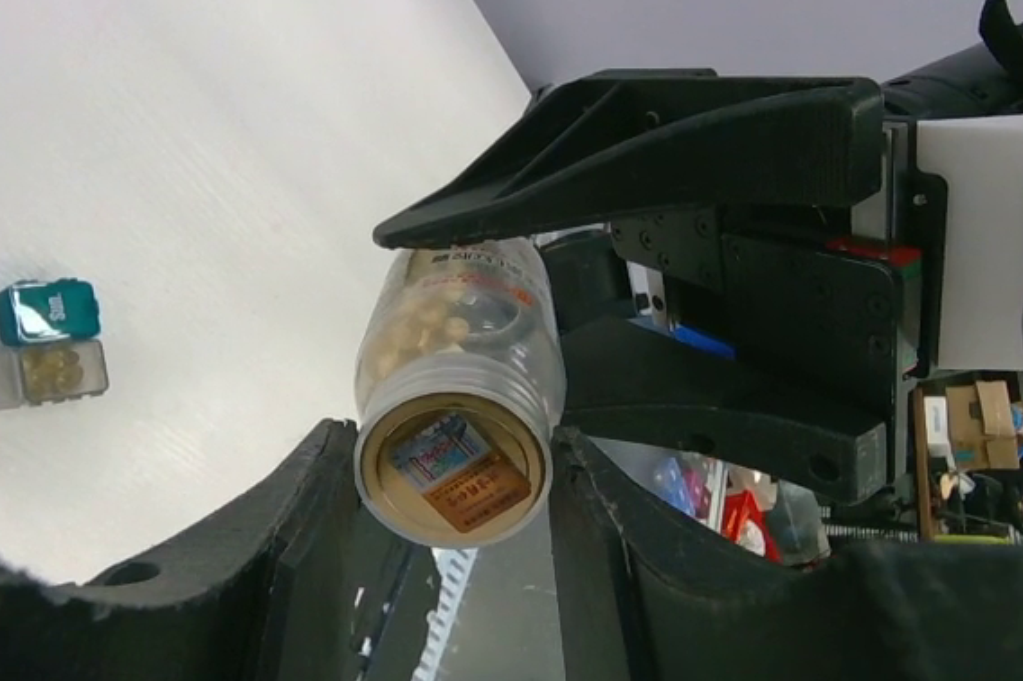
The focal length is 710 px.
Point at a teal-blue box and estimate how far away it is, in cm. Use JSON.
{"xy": [36, 314], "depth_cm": 32.6}
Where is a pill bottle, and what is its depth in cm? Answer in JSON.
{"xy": [460, 379], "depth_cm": 13.4}
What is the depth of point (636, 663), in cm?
6.4
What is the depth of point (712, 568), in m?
0.071
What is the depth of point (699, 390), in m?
0.193
